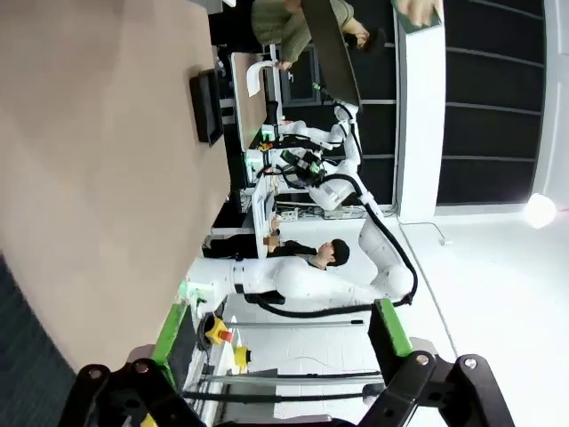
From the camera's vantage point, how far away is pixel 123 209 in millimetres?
428

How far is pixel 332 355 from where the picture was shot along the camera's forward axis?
2.863 metres

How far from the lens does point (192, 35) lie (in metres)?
0.686

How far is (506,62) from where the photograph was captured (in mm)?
3691

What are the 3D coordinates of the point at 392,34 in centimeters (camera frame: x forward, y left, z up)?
(385.2, -153.0, 259.2)

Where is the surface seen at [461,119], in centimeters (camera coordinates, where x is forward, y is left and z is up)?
(427.7, -273.6, 151.7)

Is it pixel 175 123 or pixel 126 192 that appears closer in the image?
pixel 126 192

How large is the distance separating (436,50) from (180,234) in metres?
4.484

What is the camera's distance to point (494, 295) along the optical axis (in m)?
3.247

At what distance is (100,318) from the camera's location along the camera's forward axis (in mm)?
351

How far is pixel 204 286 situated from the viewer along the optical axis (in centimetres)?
96.8

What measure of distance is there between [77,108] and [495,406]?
1.452 ft

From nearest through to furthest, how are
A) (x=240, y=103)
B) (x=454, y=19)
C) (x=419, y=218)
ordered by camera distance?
(x=240, y=103), (x=454, y=19), (x=419, y=218)

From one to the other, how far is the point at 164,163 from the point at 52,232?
313 mm

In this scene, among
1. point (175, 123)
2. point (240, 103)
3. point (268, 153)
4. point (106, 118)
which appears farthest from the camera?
point (268, 153)

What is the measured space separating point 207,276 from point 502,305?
11.822ft

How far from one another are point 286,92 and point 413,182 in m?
2.355

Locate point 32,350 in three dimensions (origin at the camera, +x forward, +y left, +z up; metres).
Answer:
(0.207, 0.225, -0.118)

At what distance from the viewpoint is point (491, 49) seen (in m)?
3.634

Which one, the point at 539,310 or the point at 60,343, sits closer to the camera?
the point at 60,343

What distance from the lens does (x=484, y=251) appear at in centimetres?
400.5

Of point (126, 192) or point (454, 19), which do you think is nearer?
point (126, 192)

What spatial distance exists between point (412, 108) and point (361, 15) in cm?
150.3
